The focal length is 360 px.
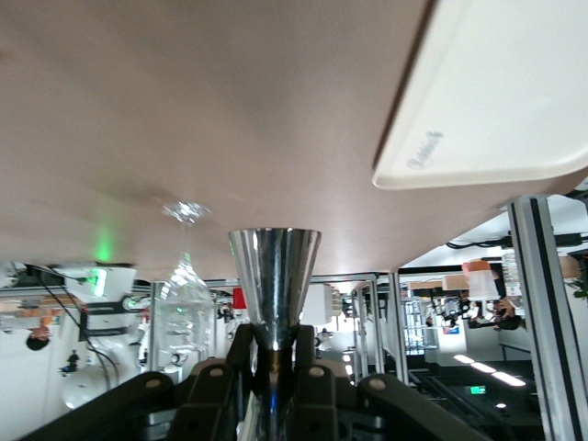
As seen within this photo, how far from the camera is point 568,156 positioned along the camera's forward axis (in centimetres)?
37.6

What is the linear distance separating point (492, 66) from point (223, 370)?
0.233m

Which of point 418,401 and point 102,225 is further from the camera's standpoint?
point 102,225

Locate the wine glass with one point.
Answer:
(184, 303)

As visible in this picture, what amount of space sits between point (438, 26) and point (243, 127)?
157 mm

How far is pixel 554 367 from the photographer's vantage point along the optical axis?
451 millimetres

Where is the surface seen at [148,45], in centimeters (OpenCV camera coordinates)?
(-8.2, -9.8, 19.4)

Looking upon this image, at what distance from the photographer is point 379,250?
40.53 inches

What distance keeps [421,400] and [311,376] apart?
34mm

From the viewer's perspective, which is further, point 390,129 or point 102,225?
point 102,225

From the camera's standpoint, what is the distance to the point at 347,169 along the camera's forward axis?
38.9 centimetres

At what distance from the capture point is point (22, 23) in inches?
6.93

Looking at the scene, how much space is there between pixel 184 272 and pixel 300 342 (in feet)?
1.251

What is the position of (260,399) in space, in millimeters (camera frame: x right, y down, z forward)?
(-14, 68, 138)

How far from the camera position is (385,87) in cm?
24.2

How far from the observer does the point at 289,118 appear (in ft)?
0.914

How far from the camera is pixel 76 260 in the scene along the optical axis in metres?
0.988

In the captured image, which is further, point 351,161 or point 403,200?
point 403,200
